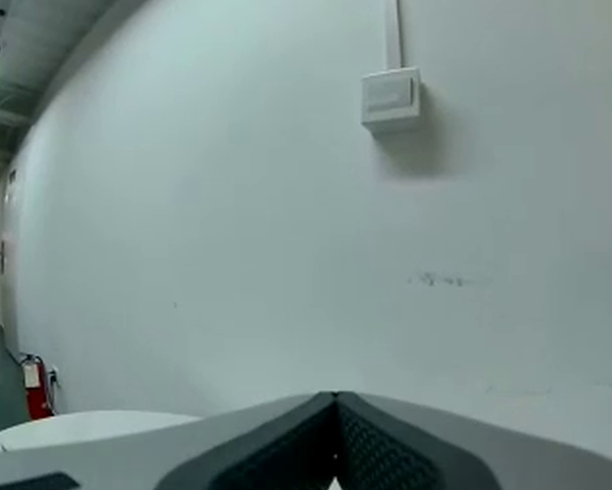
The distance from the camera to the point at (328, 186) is 473 millimeters.
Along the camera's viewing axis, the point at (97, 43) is 1267 millimeters out.
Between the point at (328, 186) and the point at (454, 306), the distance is 268 millimeters.
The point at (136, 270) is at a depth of 755 millimeters.
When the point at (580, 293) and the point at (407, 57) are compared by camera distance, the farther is the point at (407, 57).
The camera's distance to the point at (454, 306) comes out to 363 millimeters.
